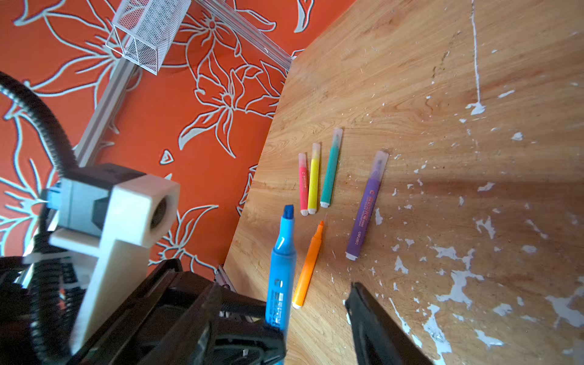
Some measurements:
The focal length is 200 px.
To bring the camera into contact with one of the purple pen at [372, 188] or the blue pen at [283, 265], which needs less travel? -> The blue pen.
Asked which side of the blue pen at [283, 265] the purple pen at [372, 188] is on, which answer would be a lie, right or left? -> Left.
Does the blue pen at [283, 265] fail to be farther from the lens than the purple pen at [372, 188]? -> Yes.
If you traced a finger across the picture starting from its left side, would it hit the blue pen at [283, 265] after the purple pen at [372, 188]? -> No.
